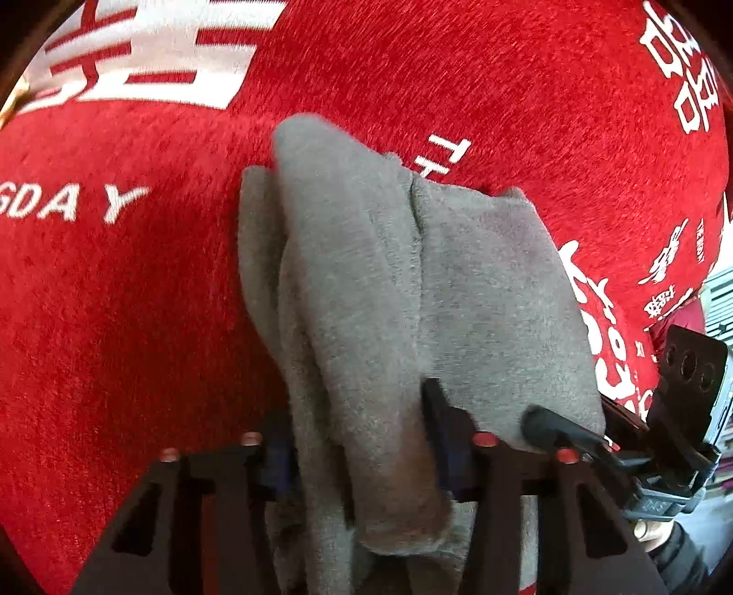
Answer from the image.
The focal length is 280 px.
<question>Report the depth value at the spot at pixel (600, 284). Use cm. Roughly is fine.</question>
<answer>41</answer>
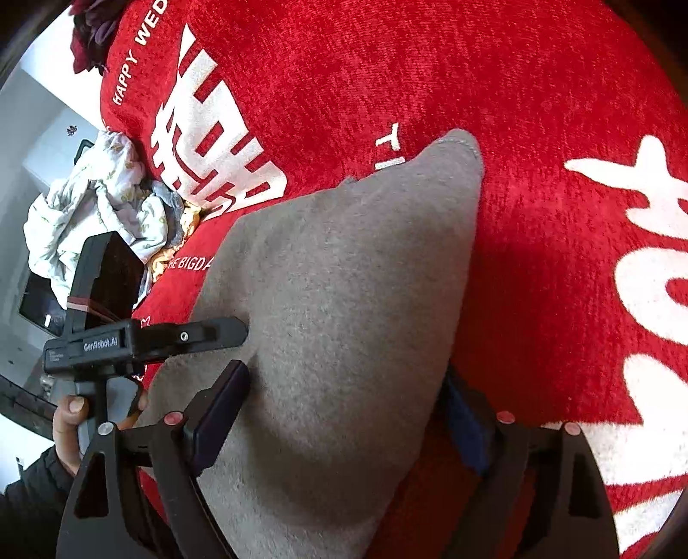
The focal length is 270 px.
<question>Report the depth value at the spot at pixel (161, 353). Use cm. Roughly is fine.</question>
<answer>13</answer>
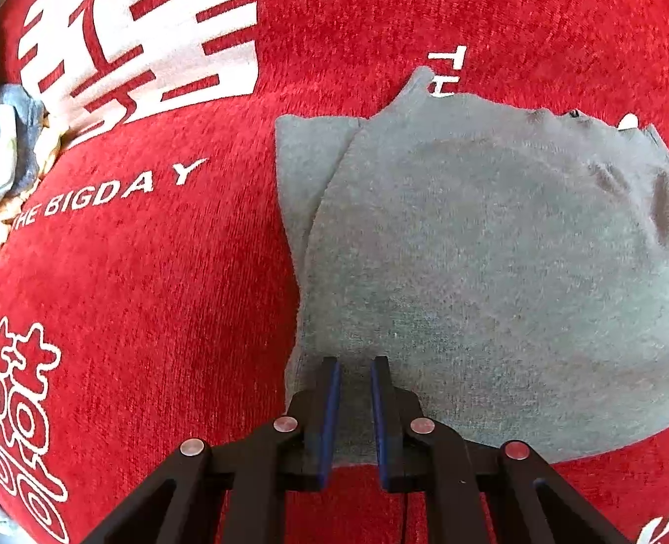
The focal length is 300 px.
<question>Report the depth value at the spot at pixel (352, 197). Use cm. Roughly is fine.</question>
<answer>15</answer>
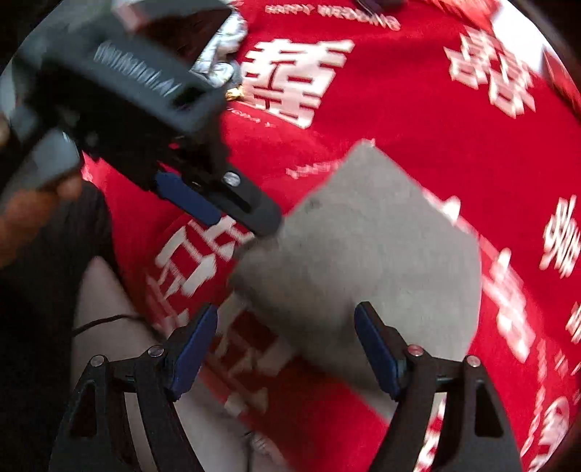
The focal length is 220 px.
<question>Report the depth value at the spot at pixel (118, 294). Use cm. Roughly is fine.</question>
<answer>21</answer>
